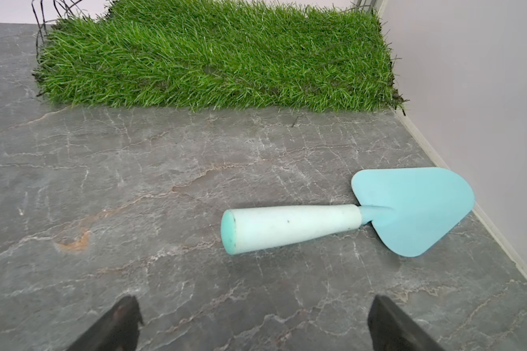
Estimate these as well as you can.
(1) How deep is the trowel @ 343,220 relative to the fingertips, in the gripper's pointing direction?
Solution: 3.6 inches
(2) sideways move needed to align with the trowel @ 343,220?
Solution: right by 2.5 inches
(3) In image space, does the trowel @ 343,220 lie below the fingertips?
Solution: no
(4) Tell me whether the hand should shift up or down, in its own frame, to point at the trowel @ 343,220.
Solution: down
